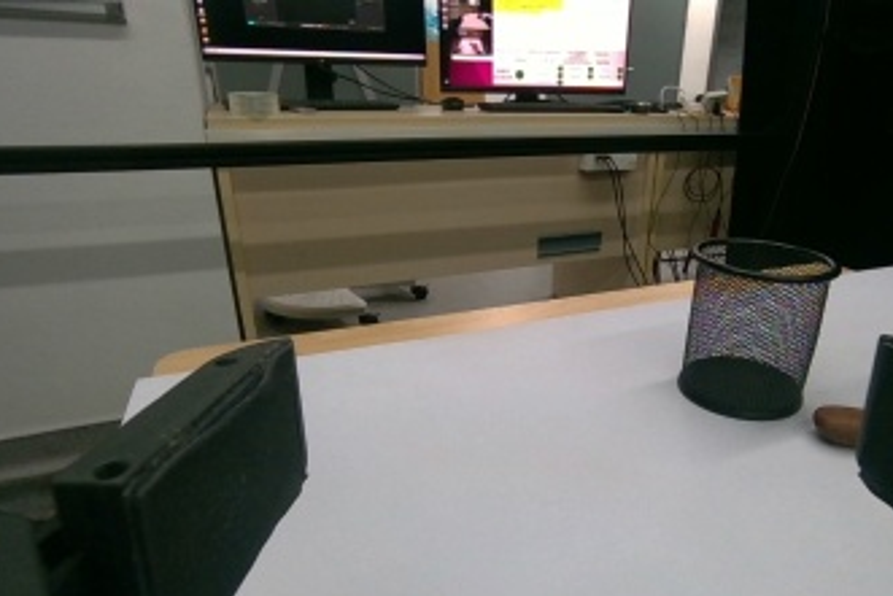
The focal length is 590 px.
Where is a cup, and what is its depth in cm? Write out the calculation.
Location: (764, 279)
Edges: (692, 317), (817, 342)
Apparent size = sqrt((817 - 692)**2 + (342 - 317)**2) = 127 px
Physical size ~ 7.5 cm
Depth = focal length * physical size / apparent size = 590 * 7.5 / 127 = 34.8 cm
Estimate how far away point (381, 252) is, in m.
1.52
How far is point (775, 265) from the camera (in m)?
0.40
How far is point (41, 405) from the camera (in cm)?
129.2
